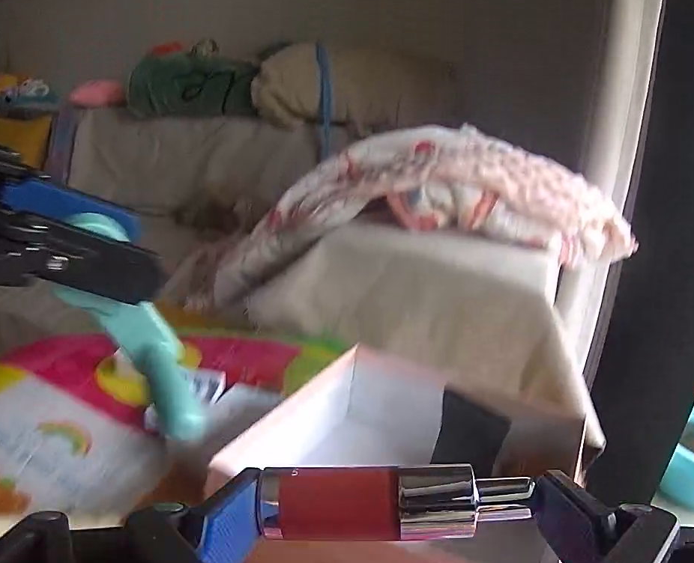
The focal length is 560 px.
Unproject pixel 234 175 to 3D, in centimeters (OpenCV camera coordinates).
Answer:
(-26.6, -25.3, 129.5)

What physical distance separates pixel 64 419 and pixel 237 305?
0.997ft

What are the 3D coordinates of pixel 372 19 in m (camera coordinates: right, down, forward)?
(0.052, -0.659, 1.295)

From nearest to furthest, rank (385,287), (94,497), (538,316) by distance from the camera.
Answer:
(94,497) < (538,316) < (385,287)

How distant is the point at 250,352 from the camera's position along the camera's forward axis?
561mm

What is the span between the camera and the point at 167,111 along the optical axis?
4.269 feet

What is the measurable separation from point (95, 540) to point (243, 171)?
125.9 centimetres

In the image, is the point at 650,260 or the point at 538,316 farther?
the point at 650,260

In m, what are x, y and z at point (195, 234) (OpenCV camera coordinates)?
(-0.319, -0.103, 1.151)

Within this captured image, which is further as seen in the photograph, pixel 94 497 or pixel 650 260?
pixel 650 260

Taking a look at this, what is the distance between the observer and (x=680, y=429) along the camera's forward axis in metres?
0.99

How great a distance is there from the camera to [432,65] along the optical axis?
1192 mm

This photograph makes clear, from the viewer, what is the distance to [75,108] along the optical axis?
4.742 feet

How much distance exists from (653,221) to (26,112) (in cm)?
174.2

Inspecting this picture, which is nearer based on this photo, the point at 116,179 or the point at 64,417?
the point at 64,417

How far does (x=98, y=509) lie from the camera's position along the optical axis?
323 millimetres

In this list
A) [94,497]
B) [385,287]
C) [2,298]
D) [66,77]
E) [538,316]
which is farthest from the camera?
[66,77]

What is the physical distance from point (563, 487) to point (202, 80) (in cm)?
133.0

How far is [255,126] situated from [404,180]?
30.74 inches

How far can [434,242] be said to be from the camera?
573mm

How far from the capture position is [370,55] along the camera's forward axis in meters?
1.19

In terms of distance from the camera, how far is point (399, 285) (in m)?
0.56

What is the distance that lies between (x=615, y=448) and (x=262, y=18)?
1385 millimetres
